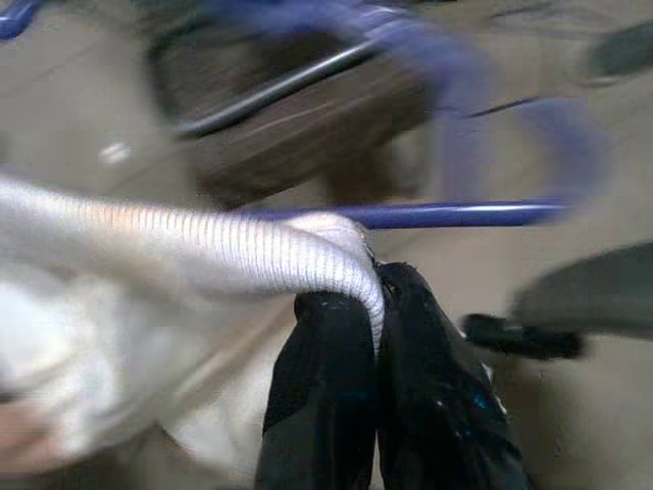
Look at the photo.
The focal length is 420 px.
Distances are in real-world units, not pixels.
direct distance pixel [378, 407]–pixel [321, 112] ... 22.6 inches
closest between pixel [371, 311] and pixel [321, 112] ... pixel [371, 311]
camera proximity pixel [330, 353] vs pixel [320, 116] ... pixel [330, 353]
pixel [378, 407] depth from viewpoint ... 2.6 inches
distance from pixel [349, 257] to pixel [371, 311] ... 0.5 inches
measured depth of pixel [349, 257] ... 3.1 inches
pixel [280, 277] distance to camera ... 3.1 inches
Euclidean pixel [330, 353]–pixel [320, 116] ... 22.4 inches
